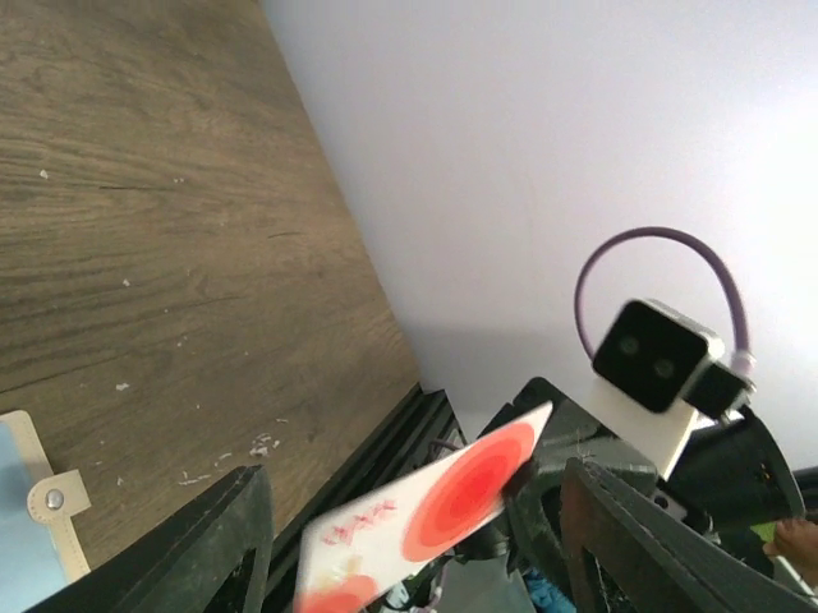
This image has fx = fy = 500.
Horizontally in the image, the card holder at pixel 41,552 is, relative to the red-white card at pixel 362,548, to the left.
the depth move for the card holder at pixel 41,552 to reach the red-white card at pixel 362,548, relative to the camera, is closer
